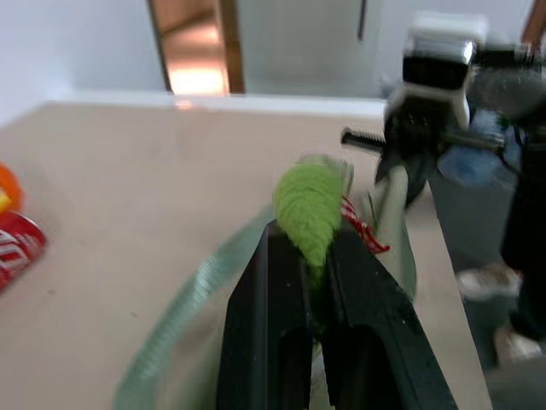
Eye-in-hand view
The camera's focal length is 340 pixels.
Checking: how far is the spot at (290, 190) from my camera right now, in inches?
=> 3.2 inches.
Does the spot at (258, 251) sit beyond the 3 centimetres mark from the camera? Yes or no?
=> Yes.
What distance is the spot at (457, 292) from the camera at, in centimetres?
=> 30.9 centimetres.
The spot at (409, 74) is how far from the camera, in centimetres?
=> 24.8 centimetres.
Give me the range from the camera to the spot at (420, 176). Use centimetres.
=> 25.3 centimetres.
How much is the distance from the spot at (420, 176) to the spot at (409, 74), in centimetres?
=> 7.6 centimetres.
